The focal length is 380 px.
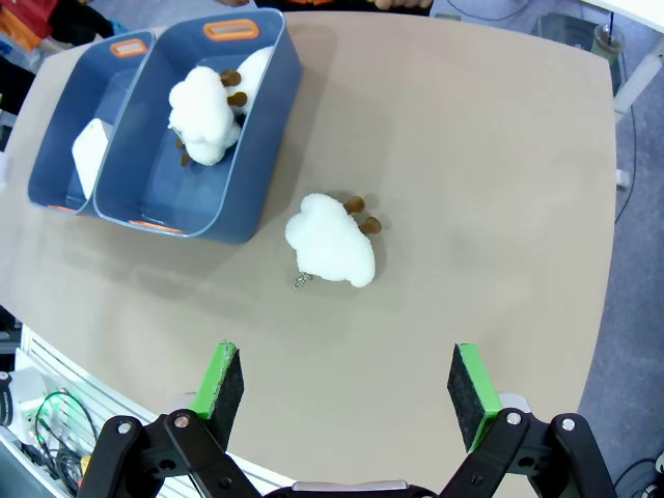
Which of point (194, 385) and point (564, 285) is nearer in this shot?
point (564, 285)

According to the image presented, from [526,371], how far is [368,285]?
19.1 centimetres

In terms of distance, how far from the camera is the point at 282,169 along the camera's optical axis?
43.6cm

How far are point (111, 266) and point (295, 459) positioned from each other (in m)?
0.370

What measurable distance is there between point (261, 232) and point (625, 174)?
1379 mm

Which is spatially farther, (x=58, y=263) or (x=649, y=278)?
(x=649, y=278)

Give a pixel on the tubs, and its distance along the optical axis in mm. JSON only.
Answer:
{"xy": [250, 208], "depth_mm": 399}

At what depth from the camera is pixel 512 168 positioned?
0.372 meters

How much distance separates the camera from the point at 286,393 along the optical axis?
0.396 m

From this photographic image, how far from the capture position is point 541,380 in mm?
332

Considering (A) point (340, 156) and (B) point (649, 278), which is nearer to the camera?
(A) point (340, 156)

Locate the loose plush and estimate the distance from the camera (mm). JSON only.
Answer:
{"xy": [332, 239], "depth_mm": 363}

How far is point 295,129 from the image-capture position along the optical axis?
0.440 meters

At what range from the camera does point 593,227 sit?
0.340m

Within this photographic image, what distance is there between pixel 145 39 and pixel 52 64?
484mm

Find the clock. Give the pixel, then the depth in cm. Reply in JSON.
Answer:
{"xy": [91, 150], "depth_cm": 45.1}

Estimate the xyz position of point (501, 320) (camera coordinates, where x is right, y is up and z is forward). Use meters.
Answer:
(0.172, -0.065, 0.353)

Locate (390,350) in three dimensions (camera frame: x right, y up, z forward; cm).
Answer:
(6.0, -9.6, 37.6)

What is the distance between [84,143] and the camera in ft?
1.509

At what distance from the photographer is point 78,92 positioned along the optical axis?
1.600ft
